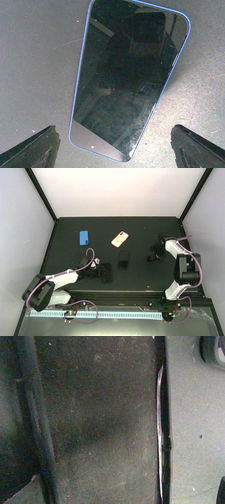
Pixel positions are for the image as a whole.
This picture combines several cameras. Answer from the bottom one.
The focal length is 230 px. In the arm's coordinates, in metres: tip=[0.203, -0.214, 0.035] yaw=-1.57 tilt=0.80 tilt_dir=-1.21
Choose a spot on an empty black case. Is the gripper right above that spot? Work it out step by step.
Empty black case: pixel (101, 389)
Going straight down, the gripper lands at: (94, 471)
Error right in the picture ≈ 0.005 m
Error up in the picture ≈ 0.041 m
Picture right, in the arm's axes = (cos(yaw), sin(yaw)) = (cos(-1.57), sin(-1.57)) = (0.001, -1.000)
Picture up, in the arm's axes = (-sin(yaw), cos(yaw)) = (1.000, 0.001)
Move = error right * picture right + error up * picture up = 0.005 * (0.001, -1.000) + 0.041 * (1.000, 0.001) = (0.041, -0.005) m
New position = tip + move = (0.203, -0.214) + (0.041, -0.005) = (0.244, -0.219) m
Distance to move = sqrt(0.041^2 + (-0.005)^2) = 0.041 m
Lined up (within 0.02 m)? 0.041 >= 0.02, so no
